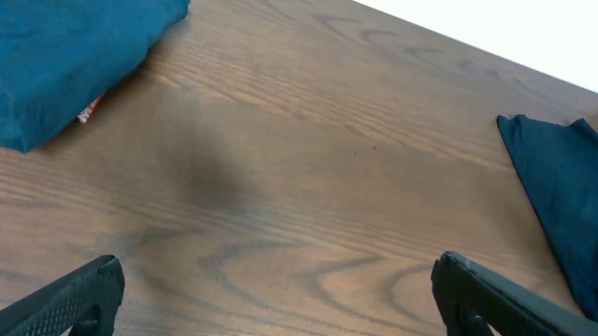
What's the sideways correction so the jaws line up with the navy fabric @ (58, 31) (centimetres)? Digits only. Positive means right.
-19.7
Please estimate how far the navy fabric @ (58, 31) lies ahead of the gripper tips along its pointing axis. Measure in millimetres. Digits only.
236
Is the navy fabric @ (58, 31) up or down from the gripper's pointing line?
up
